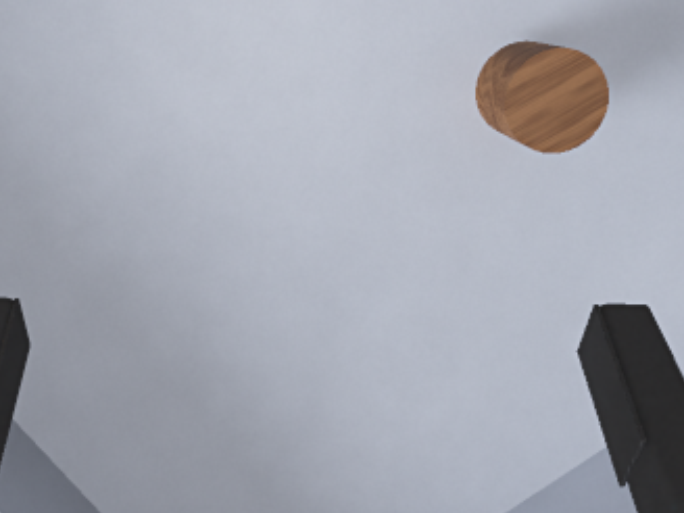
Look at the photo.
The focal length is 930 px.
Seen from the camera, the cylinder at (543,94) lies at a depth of 21 centimeters.
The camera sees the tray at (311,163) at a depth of 23 centimeters.
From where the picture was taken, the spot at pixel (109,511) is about 25 centimeters away.
